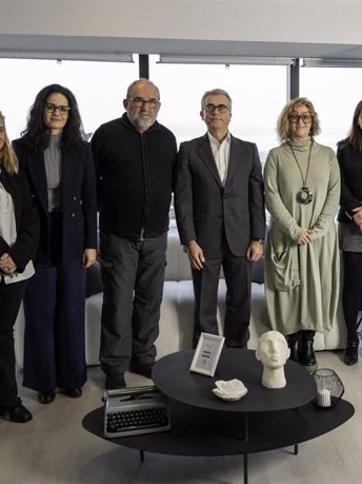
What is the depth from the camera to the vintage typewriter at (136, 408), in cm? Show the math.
Opposite edges: (103, 412), (169, 412)
True size across the view ≈ 27.0 cm
Apparent size = 169 - 103 = 66 px
Focal length ≈ 610 px
Distance = focal length · true size / apparent size = 610 · 27.0 / 66 = 249.5 cm
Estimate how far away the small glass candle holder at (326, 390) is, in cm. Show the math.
Opposite edges: (326, 368), (326, 408)
True size across the view ≈ 18.1 cm
Apparent size = 408 - 368 = 40 px
Distance = focal length · true size / apparent size = 610 · 18.1 / 40 = 276.0 cm
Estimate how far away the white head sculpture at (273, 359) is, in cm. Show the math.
Opposite edges: (272, 330), (272, 389)
True size across the view ≈ 24.1 cm
Apparent size = 389 - 330 = 59 px
Distance = focal length · true size / apparent size = 610 · 24.1 / 59 = 249.2 cm
